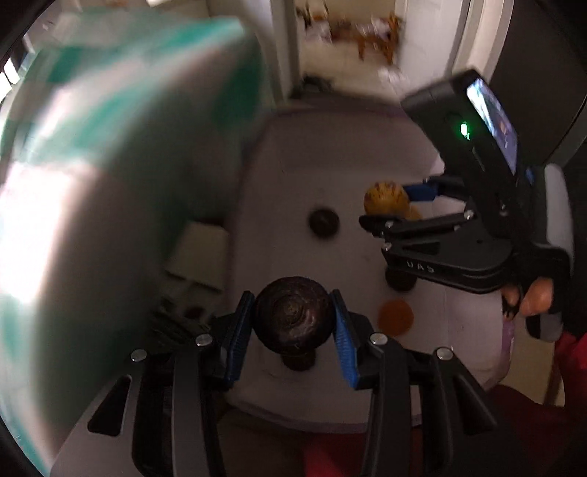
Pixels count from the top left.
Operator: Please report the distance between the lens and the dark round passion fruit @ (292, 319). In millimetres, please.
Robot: 100 millimetres
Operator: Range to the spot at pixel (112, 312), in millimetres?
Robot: 68 millimetres
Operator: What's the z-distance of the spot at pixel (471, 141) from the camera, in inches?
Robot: 2.6 inches
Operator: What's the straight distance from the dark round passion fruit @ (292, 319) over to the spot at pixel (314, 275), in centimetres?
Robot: 18.4 centimetres
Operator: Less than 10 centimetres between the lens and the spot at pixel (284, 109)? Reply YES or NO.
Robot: NO
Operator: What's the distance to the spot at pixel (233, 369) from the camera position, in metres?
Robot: 0.070 metres
